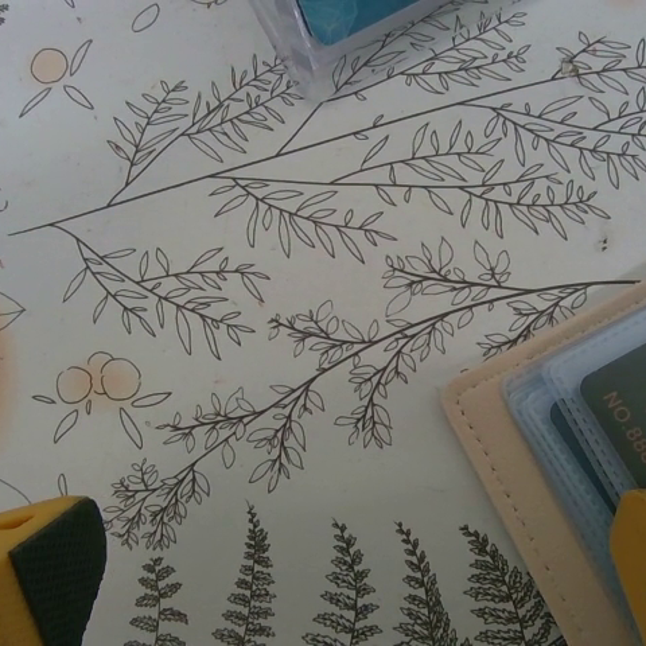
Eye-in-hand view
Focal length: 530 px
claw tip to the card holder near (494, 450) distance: 3.2 cm.
